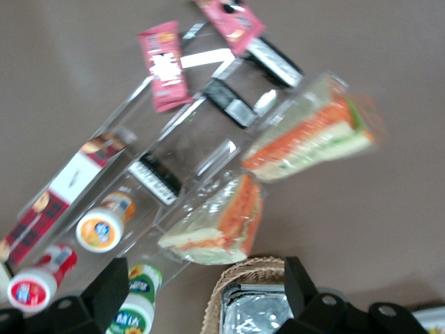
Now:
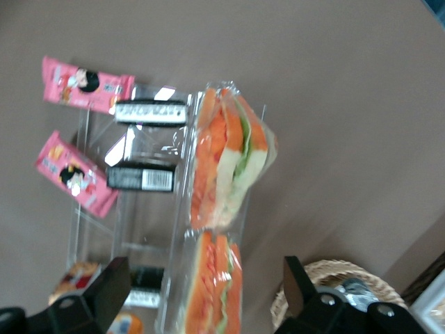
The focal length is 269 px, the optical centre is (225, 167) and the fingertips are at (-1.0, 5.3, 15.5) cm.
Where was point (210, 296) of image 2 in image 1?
[237, 217]
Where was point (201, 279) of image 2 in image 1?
[237, 202]
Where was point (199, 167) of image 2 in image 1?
[306, 121]
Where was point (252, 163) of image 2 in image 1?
[351, 143]
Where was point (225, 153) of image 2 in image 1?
[341, 124]
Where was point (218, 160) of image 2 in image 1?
[330, 125]
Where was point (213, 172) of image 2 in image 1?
[310, 132]
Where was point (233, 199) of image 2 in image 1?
[302, 162]
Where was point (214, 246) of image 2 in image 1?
[250, 188]
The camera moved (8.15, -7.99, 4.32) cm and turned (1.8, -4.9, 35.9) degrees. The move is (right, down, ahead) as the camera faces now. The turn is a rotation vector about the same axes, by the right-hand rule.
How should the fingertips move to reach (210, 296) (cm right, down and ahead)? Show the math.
In image 1: (237, 217)
Lens distortion: small
Corrected for the turn = (237, 217) rotated by (-1.8, 4.9, -35.9) degrees = (289, 202)
Shift in y = 202 - 296 = -94 px
Pixels from centre = 202 - 167 = 35 px
Depth = (focal length × move down - pixels from centre × move ahead) / shift = (269 × (-7.99) - 35 × 4.32) / (-94) = (-2149.31 - 151.2) / (-94) = -2300.51 / (-94) = 24.5 cm
Right of the camera = (x - centre x) × depth / focal length = (210 - 225) × 24.5 / 269 = -1.4 cm
Down from the camera = (y - centre y) × depth / focal length = (296 - 167) × 24.5 / 269 = 11.7 cm
From the fingertips = (right, down, depth) - fingertips = (-1.4, 11.7, 24.5) - (-1.0, 5.3, 15.5) = (-0.4, 6.4, 9.0) cm
Between the fingers? no
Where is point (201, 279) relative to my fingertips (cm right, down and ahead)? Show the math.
In image 1: (237, 202)
Lens distortion: small
Corrected for the turn = (237, 202) rotated by (-1.8, 4.9, -35.9) degrees = (280, 190)
Shift in y = 190 - 279 = -89 px
Pixels from centre = 190 - 167 = 23 px
Depth = (focal length × move down - pixels from centre × move ahead) / shift = (269 × (-7.99) - 23 × 4.32) / (-89) = (-2149.31 - 99.36) / (-89) = -2248.67 / (-89) = 25.3 cm
Right of the camera = (x - centre x) × depth / focal length = (201 - 225) × 25.3 / 269 = -2.3 cm
Down from the camera = (y - centre y) × depth / focal length = (279 - 167) × 25.3 / 269 = 10.5 cm
From the fingertips = (right, down, depth) - fingertips = (-2.3, 10.5, 25.3) - (-1.0, 5.3, 15.5) = (-1.3, 5.2, 9.8) cm
Between the fingers? no
